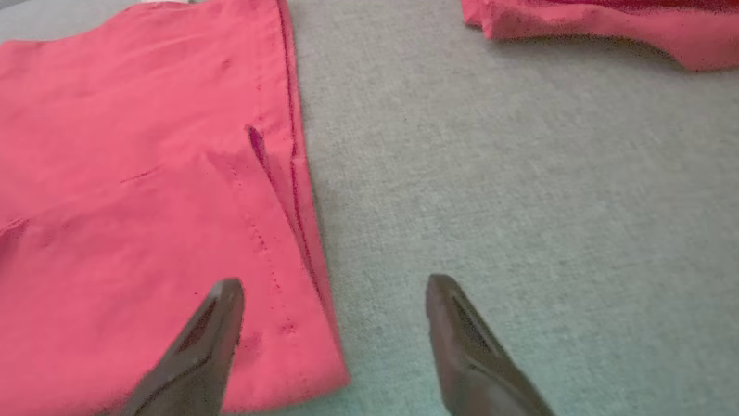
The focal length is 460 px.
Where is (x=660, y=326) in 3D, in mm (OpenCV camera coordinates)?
(86, 35, 139)

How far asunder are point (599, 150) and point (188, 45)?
0.634 ft

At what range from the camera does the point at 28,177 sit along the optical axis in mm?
184

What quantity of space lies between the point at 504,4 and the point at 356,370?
15.8cm

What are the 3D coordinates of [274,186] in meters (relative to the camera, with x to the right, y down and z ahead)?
(-0.033, -0.008, 0.160)

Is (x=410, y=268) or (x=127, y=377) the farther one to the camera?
(x=410, y=268)

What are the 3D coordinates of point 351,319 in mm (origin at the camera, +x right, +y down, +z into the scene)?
(-6, 36, 145)

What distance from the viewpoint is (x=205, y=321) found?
0.087 meters

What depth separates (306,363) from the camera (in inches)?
5.00

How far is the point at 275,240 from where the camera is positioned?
14.6 centimetres

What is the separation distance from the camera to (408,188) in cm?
17.3

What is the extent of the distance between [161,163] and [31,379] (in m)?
0.090

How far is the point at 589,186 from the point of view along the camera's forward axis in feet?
0.556

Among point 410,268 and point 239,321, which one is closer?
point 239,321

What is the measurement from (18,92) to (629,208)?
0.923 feet

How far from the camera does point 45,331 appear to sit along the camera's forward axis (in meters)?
0.140

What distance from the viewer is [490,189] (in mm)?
171

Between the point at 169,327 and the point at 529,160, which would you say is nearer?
the point at 169,327

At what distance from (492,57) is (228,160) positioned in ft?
0.418

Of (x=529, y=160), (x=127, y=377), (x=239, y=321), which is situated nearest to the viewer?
(x=239, y=321)

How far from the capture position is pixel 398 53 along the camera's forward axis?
0.220m

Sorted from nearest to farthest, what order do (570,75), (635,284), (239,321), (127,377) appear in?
1. (239,321)
2. (127,377)
3. (635,284)
4. (570,75)

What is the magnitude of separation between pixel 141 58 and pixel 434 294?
20.5 cm
